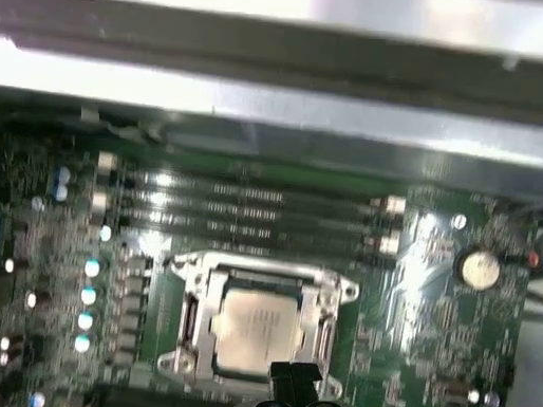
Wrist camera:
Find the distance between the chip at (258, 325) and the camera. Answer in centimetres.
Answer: 22.1 centimetres
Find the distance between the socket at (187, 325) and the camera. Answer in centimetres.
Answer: 22.4 centimetres
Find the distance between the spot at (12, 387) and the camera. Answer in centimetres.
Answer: 22.3 centimetres
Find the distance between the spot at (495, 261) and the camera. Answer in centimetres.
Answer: 22.3 centimetres
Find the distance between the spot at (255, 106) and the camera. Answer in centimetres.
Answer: 7.9 centimetres
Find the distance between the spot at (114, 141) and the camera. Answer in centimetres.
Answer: 22.8 centimetres
